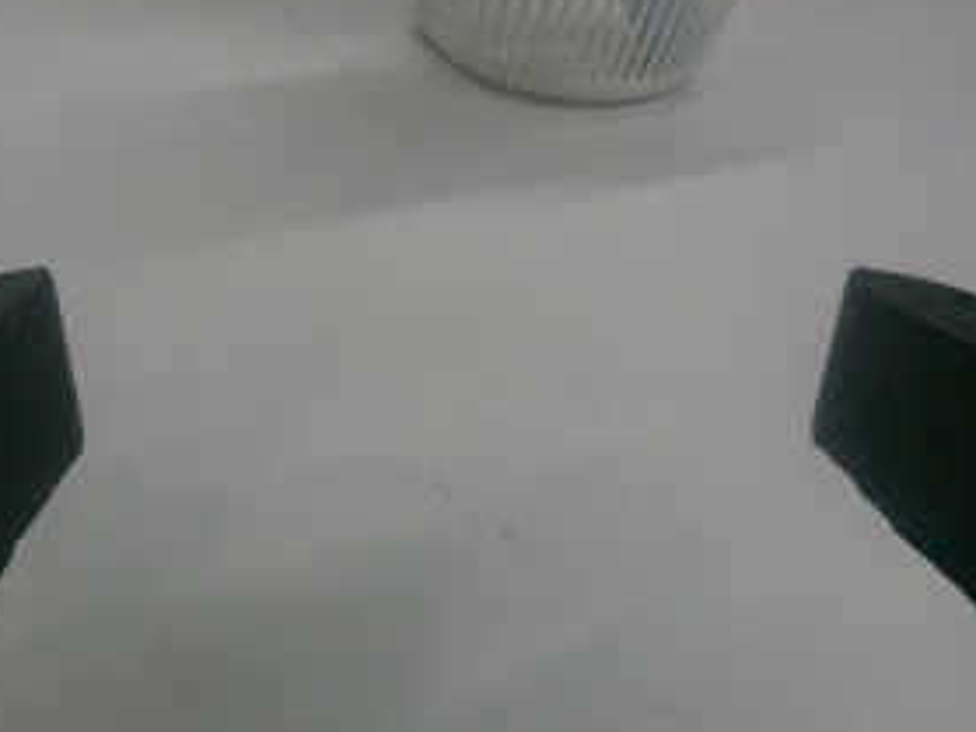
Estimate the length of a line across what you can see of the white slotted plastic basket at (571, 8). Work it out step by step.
True span ~ 11.5 cm
Opposite edges: (421, 12), (725, 12)
Span in the image = 725 - 421 = 304 px
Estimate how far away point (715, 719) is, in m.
0.14
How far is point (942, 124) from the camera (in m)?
0.34
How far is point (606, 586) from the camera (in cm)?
15.5
